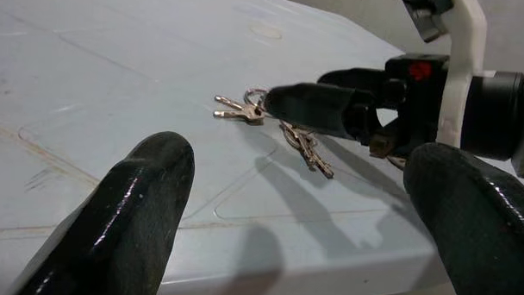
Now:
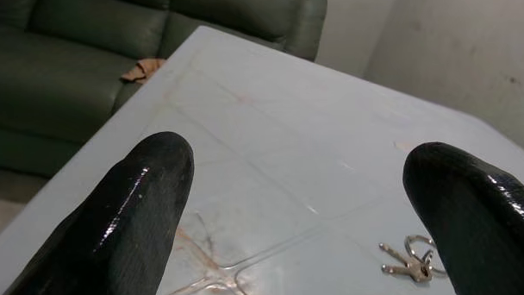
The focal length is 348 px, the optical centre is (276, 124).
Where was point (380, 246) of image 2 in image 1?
[216, 99]
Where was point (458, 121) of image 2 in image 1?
[323, 16]
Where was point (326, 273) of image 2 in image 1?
[144, 121]
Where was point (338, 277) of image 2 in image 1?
[159, 123]
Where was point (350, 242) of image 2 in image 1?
[180, 97]
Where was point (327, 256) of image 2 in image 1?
[149, 109]
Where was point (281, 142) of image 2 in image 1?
[111, 24]
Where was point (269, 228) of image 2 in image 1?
[77, 89]
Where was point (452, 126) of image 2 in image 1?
[315, 19]
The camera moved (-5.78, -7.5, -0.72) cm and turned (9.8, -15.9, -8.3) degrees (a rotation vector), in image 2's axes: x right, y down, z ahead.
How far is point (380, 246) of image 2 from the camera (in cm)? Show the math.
Match in image 1: (216, 99)
Lens distortion: small
Corrected for the turn = (216, 99) rotated by (-9.8, 15.9, 8.3) degrees = (313, 157)
Shift in y = 157 - 246 = -89 px
Pixels from centre = 157 - 124 = 33 px
Depth = (focal length · move down - pixels from centre · move ahead) / shift = (348 · (-7.5) - 33 · (-0.72)) / (-89) = (-2610 - (-23.76)) / (-89) = -2586.24 / (-89) = 29.1 cm
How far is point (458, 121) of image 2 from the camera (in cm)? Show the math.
Match in image 1: (323, 16)
Lens distortion: small
Corrected for the turn = (323, 16) rotated by (-9.8, 15.9, 8.3) degrees = (436, 88)
Shift in y = 88 - 121 = -33 px
Pixels from centre = 88 - 124 = -36 px
Depth = (focal length · move down - pixels from centre · move ahead) / shift = (348 · (-7.5) - (-36) · (-0.72)) / (-33) = (-2610 - 25.92) / (-33) = -2635.92 / (-33) = 79.9 cm
